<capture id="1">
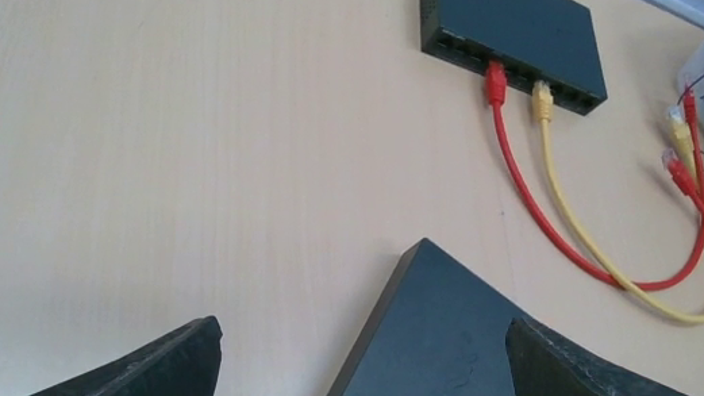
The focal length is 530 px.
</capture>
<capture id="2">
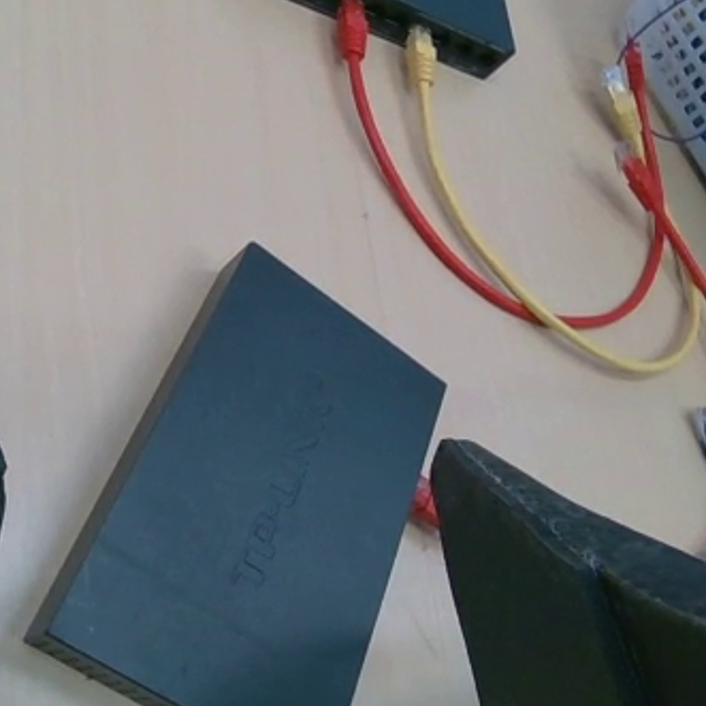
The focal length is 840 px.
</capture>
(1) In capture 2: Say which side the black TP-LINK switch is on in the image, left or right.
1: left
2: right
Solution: 1
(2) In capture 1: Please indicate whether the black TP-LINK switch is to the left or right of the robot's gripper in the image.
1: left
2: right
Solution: 2
